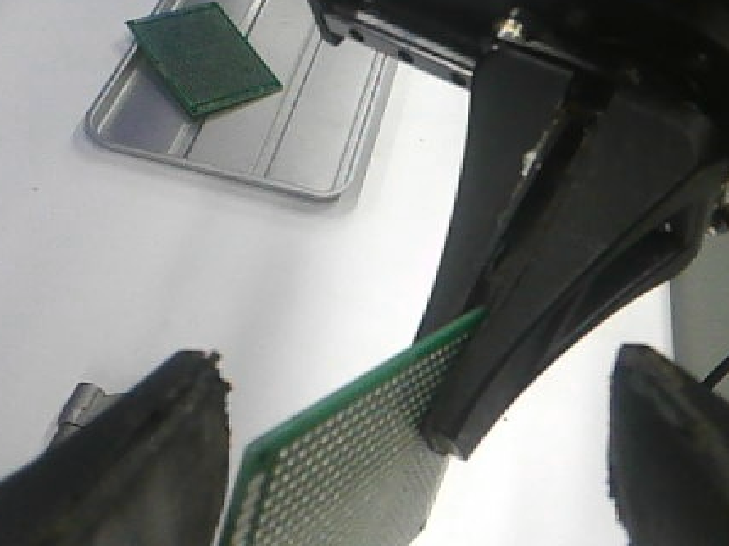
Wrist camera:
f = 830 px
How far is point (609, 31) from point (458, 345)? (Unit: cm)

7.3 cm

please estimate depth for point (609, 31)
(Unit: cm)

16.6 cm

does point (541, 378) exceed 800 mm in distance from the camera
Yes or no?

No

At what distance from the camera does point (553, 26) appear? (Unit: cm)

17.1 cm

